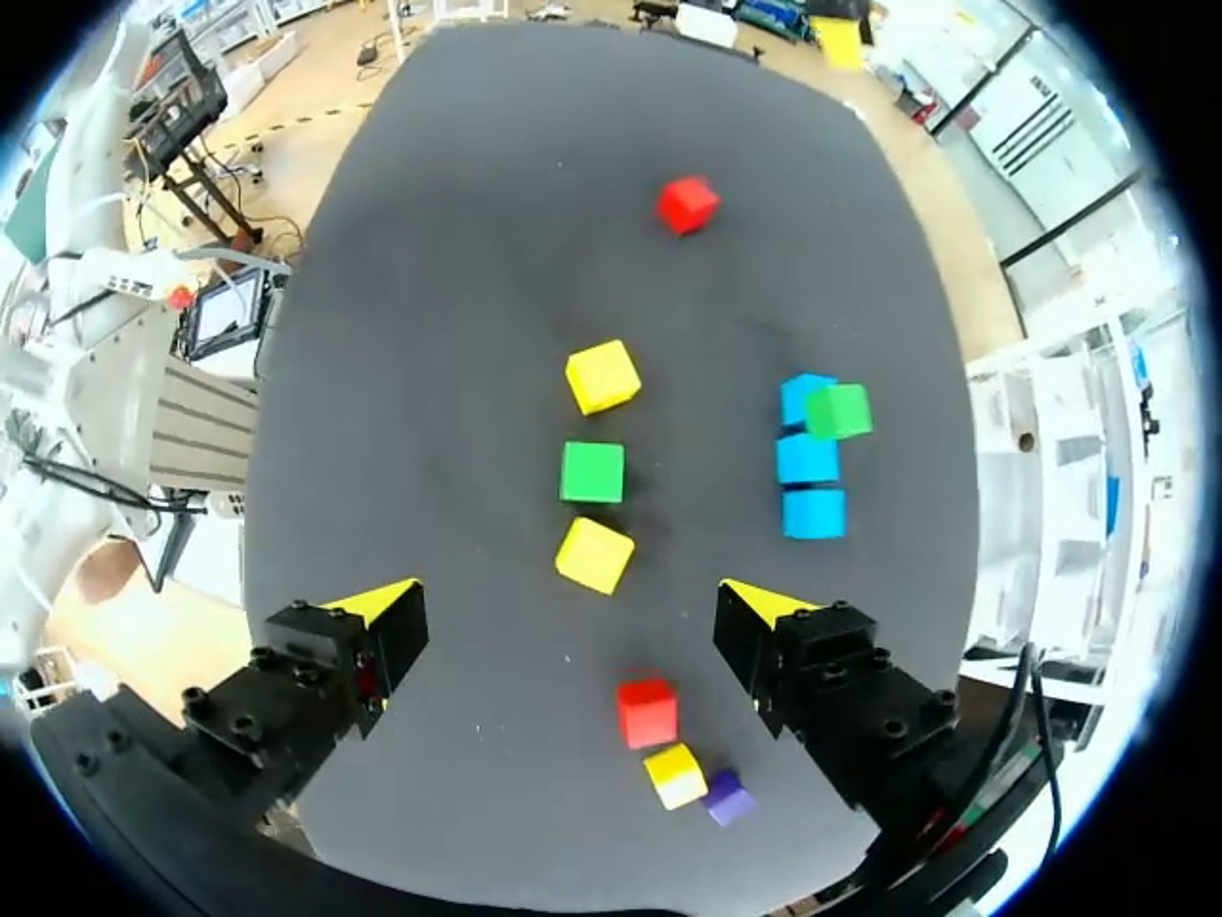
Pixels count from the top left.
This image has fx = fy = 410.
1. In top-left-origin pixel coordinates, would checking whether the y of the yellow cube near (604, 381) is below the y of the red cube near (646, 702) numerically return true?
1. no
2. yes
2
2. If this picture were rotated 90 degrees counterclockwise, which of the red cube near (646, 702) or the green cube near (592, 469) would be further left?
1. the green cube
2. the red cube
1
